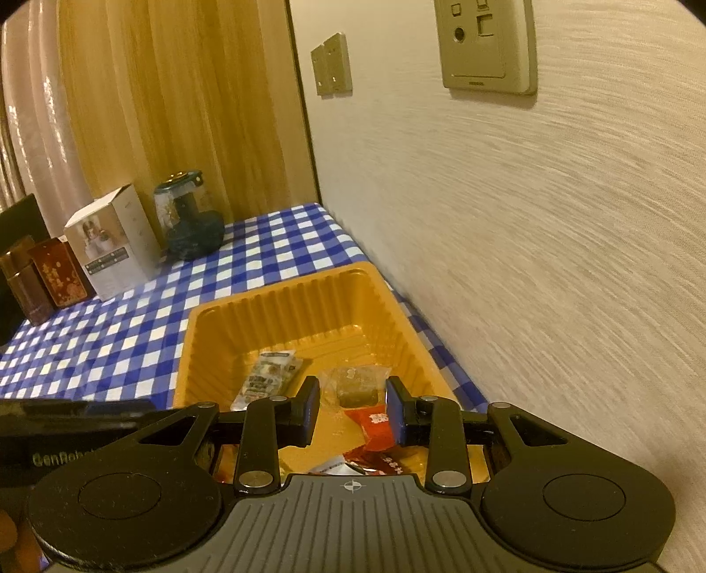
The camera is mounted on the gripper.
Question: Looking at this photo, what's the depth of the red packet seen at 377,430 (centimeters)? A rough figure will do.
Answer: ~24 cm.

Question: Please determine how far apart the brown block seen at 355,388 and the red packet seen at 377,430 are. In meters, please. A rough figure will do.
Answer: ~0.12 m.

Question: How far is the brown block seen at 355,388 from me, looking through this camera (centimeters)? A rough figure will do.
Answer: ~14 cm.

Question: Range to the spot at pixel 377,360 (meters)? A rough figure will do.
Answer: ~0.34 m.

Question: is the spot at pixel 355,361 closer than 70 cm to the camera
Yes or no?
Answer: Yes.

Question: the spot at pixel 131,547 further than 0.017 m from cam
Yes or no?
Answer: Yes.

